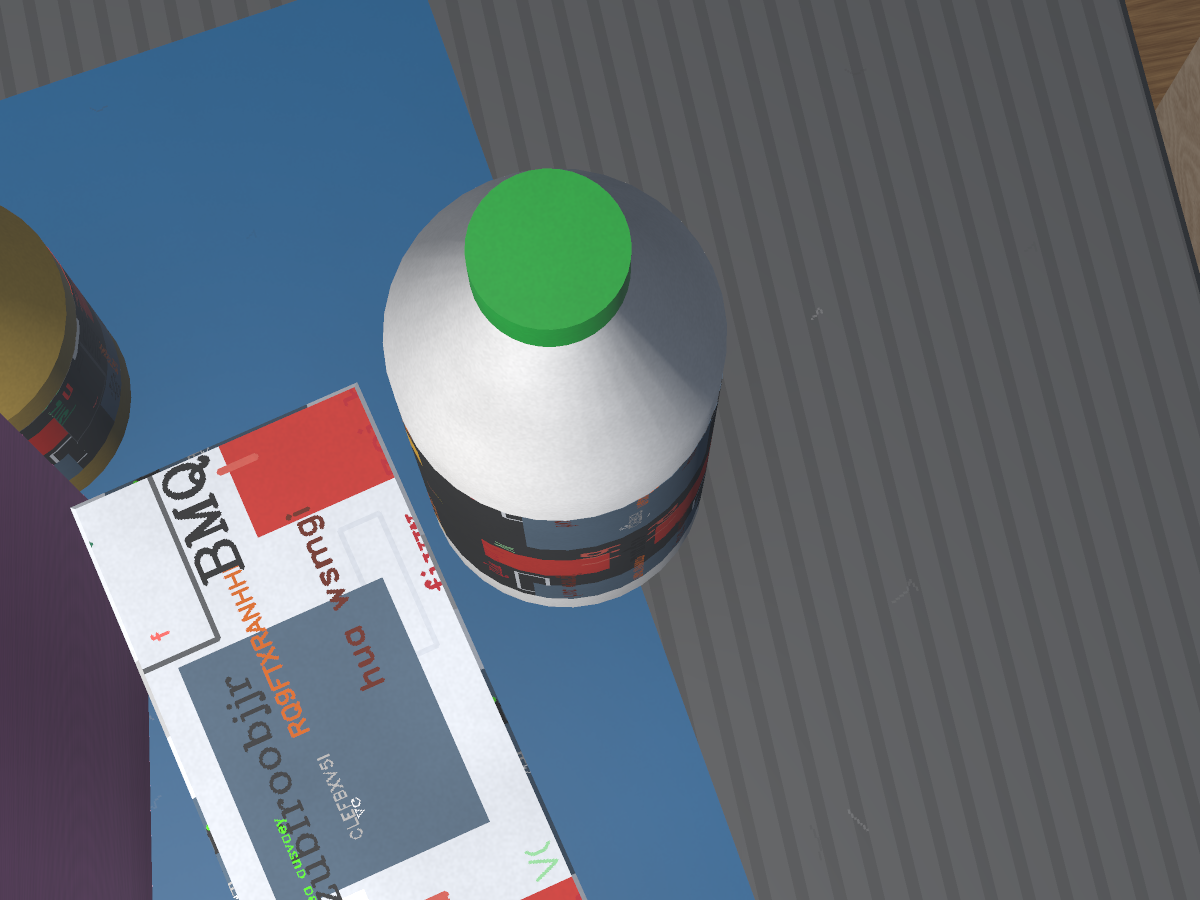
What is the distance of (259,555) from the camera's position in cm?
48.5

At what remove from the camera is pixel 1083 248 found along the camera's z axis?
2.331 feet

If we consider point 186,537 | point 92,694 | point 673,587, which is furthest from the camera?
point 673,587

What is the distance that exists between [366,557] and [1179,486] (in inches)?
11.17

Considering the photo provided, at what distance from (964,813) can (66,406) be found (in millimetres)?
239

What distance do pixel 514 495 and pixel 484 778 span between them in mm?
87

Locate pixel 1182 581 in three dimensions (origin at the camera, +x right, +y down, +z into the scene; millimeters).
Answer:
(146, 33, 693)

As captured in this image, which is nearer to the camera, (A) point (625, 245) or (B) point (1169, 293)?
(A) point (625, 245)

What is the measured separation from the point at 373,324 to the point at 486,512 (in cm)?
14.0

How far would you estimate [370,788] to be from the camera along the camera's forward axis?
477 mm

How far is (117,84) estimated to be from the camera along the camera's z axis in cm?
72.0

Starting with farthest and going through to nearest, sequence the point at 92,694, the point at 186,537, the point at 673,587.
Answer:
the point at 673,587 → the point at 92,694 → the point at 186,537

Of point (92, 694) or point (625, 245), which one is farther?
point (92, 694)

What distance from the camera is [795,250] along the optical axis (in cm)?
71.1

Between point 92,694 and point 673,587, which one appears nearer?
point 92,694

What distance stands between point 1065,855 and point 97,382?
0.26 m

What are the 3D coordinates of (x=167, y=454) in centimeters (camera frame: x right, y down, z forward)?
(-11.0, 0.1, 70.0)

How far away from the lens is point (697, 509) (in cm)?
69.1

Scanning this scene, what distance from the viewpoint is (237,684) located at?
48.1 cm

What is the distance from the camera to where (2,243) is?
2.005 ft

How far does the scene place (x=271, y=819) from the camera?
0.48m

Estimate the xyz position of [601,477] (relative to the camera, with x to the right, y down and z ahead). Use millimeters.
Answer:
(0, 5, 546)
